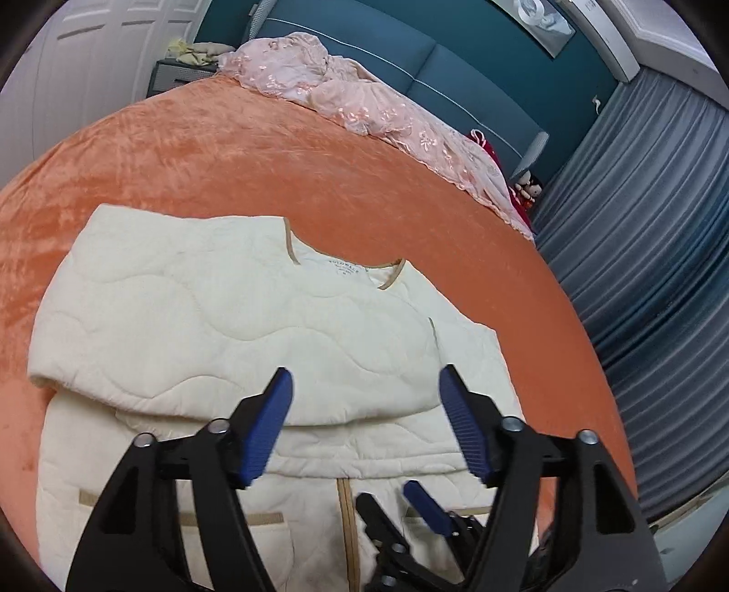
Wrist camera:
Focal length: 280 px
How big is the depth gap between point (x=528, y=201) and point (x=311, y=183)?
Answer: roughly 133 centimetres
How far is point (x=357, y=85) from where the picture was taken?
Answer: roughly 96 centimetres
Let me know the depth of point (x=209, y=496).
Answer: roughly 5 centimetres
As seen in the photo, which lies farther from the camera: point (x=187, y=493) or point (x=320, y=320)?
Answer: point (x=320, y=320)
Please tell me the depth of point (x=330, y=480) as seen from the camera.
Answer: roughly 17 centimetres
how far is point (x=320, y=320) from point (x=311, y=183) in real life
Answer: roughly 35 centimetres
